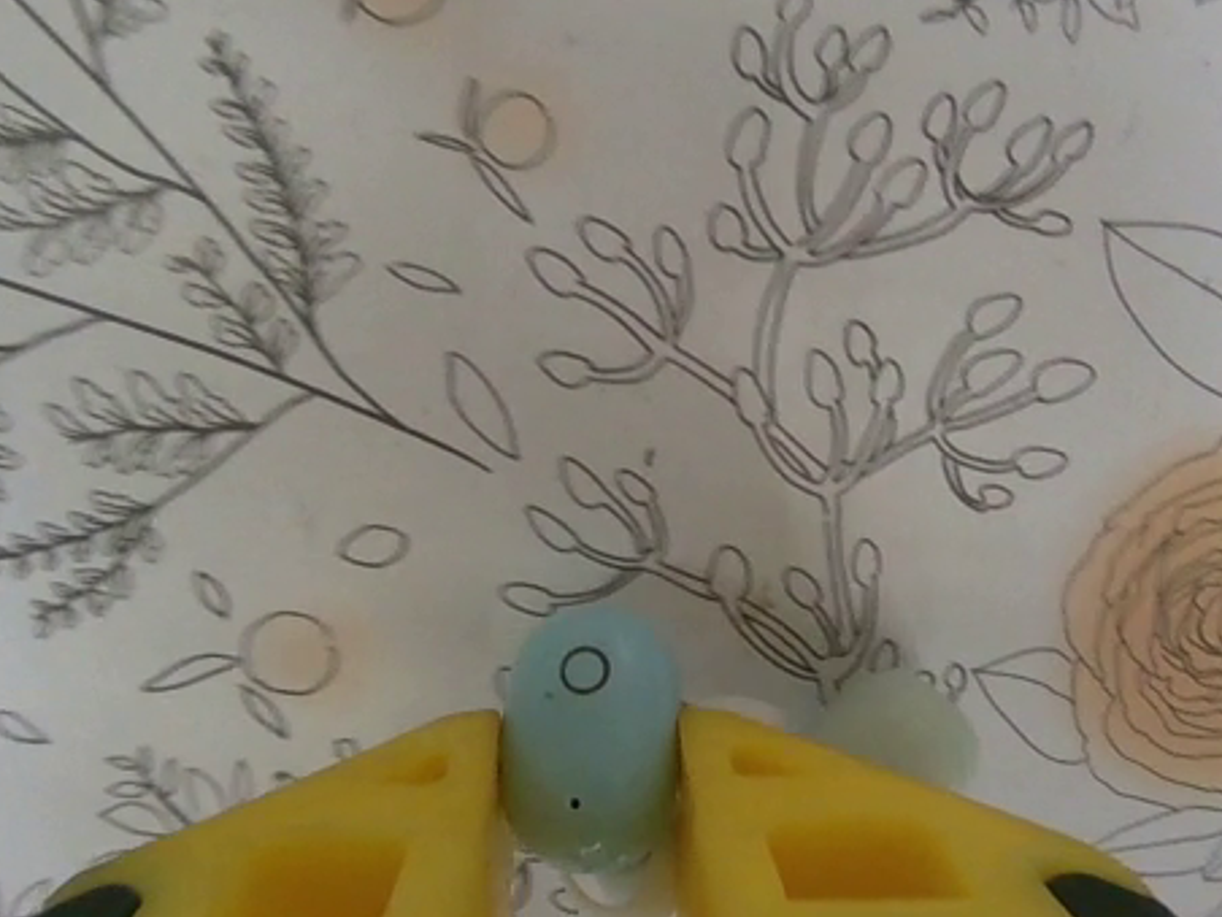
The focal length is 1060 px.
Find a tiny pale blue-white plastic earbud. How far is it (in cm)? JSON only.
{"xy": [596, 688], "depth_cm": 9.0}
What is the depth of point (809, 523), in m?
0.104
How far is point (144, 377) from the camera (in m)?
0.098
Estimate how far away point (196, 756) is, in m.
0.104
